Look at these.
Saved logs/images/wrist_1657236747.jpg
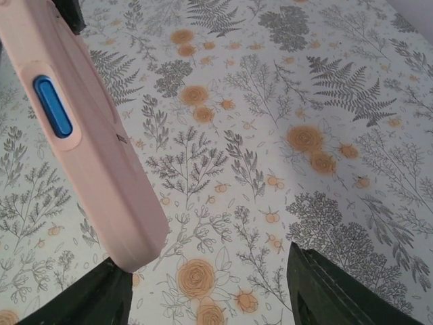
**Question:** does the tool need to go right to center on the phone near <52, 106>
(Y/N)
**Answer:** N

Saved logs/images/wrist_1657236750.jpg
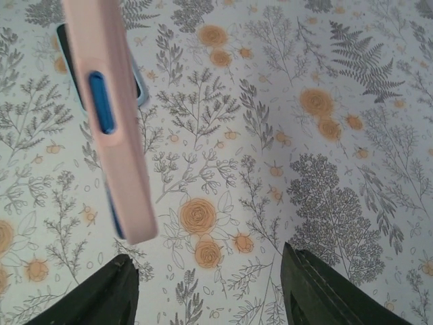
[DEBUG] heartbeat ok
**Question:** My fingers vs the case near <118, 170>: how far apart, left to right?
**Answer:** left by 32 mm

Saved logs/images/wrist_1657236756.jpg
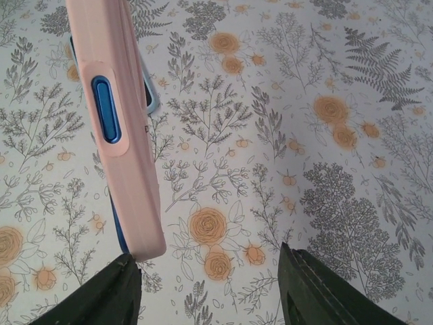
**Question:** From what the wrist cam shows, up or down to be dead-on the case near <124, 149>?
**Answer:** up

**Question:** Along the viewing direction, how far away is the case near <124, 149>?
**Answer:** around 86 mm

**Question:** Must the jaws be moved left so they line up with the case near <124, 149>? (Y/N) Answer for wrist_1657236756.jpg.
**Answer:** Y

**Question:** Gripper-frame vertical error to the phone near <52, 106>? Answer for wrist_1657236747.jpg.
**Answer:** up by 52 mm

